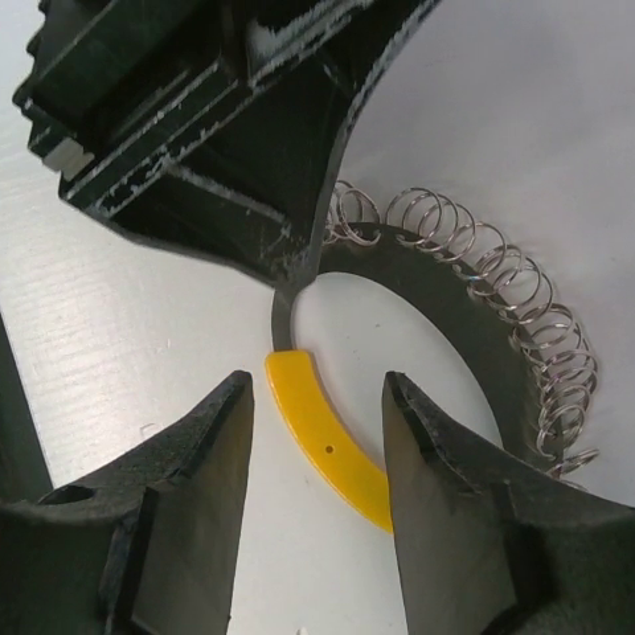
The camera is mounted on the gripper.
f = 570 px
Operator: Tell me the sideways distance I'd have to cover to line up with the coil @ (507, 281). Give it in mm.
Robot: right by 72
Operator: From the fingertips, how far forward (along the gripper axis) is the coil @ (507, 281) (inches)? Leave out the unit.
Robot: 2.6
